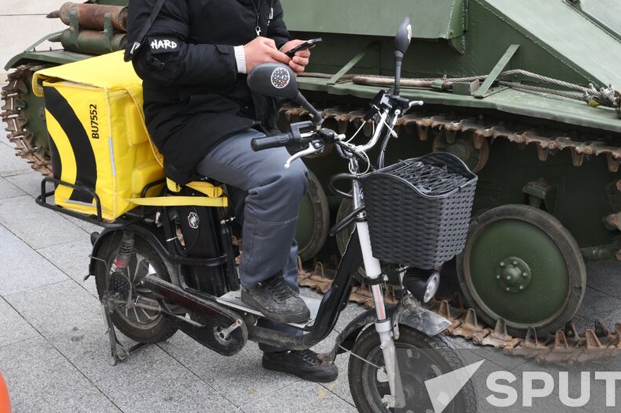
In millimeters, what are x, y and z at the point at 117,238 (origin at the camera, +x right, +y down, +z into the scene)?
(-949, 153, 4320)

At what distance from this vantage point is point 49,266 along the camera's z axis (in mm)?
5664

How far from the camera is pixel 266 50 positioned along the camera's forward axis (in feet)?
11.2

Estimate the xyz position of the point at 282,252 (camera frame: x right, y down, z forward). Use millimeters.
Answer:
(-118, 192, 3668)

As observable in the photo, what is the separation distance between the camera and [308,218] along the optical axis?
5.52m

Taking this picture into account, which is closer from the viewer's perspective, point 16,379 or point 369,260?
point 369,260

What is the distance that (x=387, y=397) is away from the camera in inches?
142

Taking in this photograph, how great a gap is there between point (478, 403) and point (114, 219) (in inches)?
74.6

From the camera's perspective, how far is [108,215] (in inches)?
158

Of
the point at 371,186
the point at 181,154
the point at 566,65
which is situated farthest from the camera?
the point at 566,65

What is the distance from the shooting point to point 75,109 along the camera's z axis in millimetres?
3931

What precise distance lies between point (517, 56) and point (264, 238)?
1.97m

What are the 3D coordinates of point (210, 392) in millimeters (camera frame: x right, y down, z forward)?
(-462, 859, 4107)

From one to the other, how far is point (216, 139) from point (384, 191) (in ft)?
2.88

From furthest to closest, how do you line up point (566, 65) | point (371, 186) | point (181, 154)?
point (566, 65) → point (181, 154) → point (371, 186)

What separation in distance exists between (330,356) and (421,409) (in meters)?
0.44

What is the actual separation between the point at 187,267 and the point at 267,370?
0.66m

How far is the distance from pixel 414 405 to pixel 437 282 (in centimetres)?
58

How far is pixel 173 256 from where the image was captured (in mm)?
4066

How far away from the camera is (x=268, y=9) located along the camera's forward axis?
12.5ft

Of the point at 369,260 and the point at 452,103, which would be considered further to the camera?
the point at 452,103

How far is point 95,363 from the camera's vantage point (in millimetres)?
4379

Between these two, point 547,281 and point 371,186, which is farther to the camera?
point 547,281
